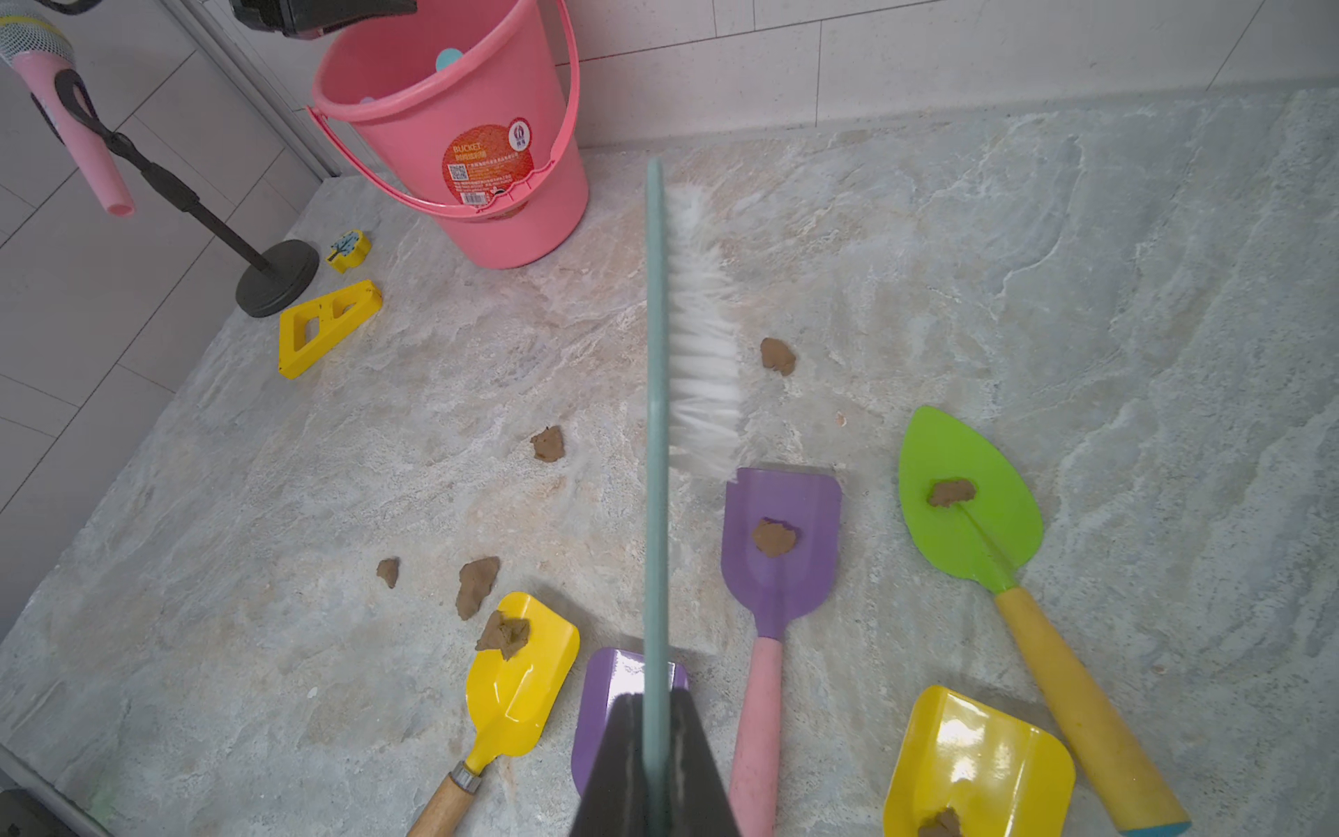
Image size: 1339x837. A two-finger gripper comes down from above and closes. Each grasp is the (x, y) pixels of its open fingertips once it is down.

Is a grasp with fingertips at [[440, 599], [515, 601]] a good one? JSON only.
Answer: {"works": false, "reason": "blocked"}

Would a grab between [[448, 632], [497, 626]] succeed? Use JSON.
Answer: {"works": false, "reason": "slips"}

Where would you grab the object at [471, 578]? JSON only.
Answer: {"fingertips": [[473, 629], [479, 552]]}

